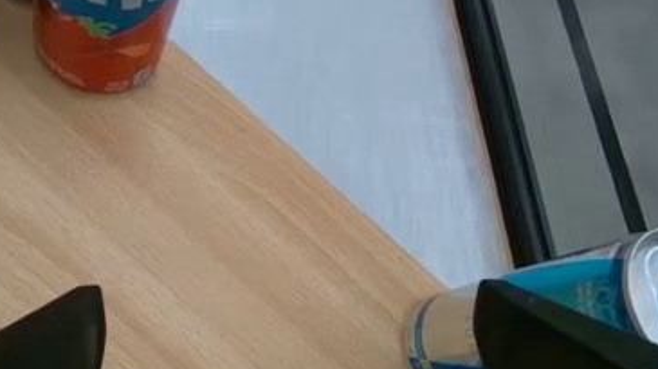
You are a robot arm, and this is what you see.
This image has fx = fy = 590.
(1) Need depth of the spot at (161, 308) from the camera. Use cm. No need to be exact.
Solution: 28 centimetres
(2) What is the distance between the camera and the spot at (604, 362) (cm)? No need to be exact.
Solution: 8 centimetres
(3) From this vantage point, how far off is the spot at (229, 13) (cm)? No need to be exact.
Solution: 41 centimetres
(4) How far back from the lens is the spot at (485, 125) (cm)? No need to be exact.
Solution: 46 centimetres
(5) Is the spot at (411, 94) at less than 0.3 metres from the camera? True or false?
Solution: false
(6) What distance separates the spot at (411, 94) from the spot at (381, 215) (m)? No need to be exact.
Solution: 0.10 metres
